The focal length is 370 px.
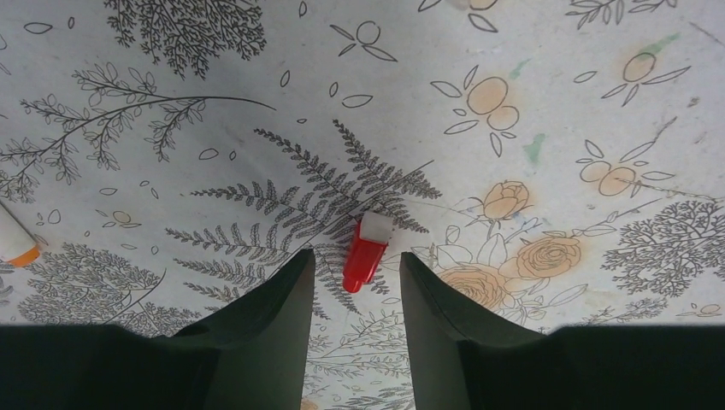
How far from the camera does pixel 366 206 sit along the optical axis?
146 millimetres

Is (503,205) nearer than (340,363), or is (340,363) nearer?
(503,205)

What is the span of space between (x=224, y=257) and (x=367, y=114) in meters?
0.099

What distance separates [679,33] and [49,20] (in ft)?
0.595

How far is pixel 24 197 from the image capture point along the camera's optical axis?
0.156 meters

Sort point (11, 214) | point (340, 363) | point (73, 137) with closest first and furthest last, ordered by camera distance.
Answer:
point (73, 137)
point (11, 214)
point (340, 363)

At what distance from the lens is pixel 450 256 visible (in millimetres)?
162

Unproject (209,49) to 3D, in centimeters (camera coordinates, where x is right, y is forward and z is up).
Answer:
(-4.7, 11.1, 4.8)

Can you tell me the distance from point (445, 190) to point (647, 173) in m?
0.071

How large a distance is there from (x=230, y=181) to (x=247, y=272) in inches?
2.14

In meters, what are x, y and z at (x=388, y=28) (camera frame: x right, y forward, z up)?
(0.007, 0.104, 0.051)

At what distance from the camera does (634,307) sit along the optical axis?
0.578ft

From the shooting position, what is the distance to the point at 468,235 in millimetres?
153

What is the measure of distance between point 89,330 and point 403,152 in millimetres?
109

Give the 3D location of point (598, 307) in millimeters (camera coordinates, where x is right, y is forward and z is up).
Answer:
(115, 179, -49)

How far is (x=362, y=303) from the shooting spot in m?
0.188

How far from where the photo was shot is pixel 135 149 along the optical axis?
0.136 m

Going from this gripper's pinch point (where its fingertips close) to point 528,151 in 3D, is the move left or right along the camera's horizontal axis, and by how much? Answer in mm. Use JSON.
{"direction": "right", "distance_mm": 59}

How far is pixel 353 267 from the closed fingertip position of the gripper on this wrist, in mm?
7

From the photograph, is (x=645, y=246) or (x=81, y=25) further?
(x=645, y=246)

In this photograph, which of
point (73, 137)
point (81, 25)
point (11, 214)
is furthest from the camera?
point (11, 214)

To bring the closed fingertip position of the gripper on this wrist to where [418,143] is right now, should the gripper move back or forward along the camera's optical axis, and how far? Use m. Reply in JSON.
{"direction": "back", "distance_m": 0.022}

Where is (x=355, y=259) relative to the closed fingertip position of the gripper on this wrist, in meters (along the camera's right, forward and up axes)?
(-0.002, 0.001, -0.002)

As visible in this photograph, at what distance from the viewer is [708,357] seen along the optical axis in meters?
0.033

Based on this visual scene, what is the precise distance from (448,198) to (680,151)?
7.8 centimetres

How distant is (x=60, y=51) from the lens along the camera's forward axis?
0.114 meters
